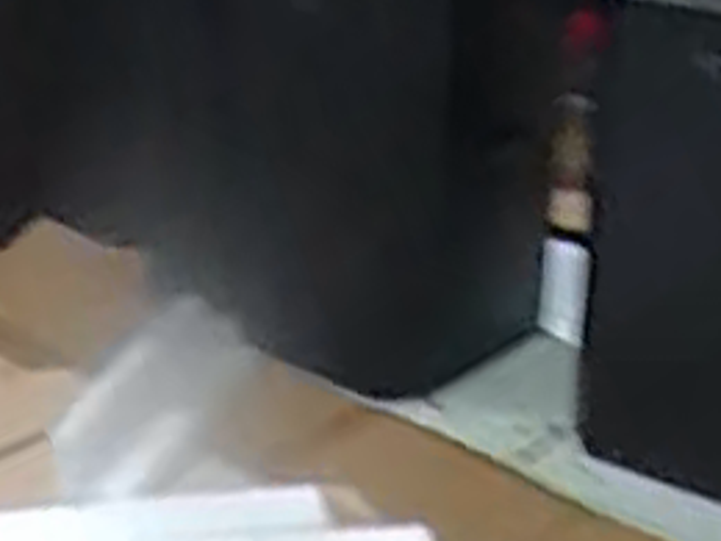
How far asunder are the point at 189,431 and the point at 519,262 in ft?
2.000

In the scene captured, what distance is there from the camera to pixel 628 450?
1977 mm

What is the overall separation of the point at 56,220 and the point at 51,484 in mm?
669

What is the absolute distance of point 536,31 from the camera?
2.169 meters

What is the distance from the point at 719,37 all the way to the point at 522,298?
0.653 meters

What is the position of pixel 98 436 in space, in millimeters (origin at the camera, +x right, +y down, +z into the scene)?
(-340, 216, 2006)

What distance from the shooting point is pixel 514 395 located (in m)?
2.129

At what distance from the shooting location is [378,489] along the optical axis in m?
1.878

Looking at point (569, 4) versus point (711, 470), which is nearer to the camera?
point (711, 470)

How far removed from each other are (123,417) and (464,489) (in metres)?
0.465

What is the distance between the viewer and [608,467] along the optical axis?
6.411 ft

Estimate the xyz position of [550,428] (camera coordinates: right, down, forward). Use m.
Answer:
(0.241, 0.202, 1.996)

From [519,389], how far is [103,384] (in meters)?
0.564

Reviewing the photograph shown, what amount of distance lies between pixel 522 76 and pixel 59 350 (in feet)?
2.751

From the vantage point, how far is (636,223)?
6.263 feet

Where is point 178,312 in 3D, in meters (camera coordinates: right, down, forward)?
(-0.267, 0.061, 2.285)

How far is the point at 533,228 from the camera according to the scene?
7.582ft

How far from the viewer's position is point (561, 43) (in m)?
2.166

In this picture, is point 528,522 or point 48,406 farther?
point 48,406

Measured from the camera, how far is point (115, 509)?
1765 mm
